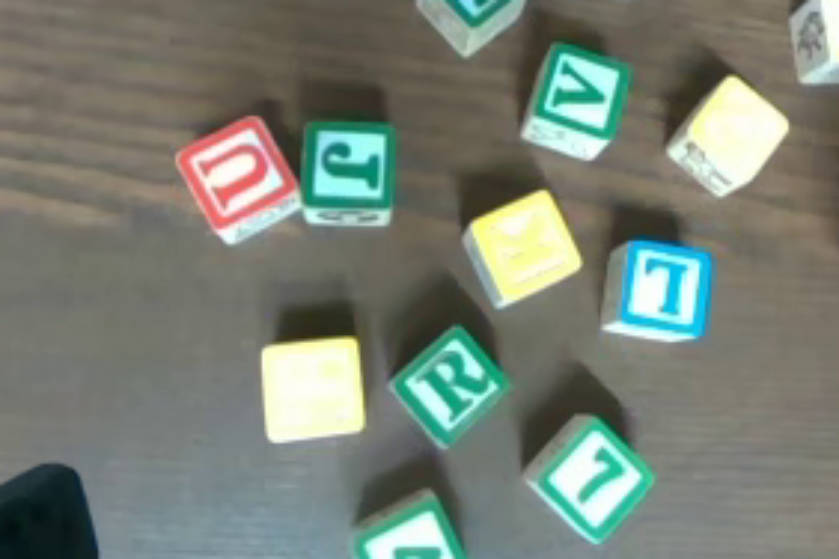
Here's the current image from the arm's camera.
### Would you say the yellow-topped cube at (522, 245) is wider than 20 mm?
yes

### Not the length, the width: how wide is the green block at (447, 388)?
32 mm, roughly.

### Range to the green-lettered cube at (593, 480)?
It's roughly 318 mm from the lens.

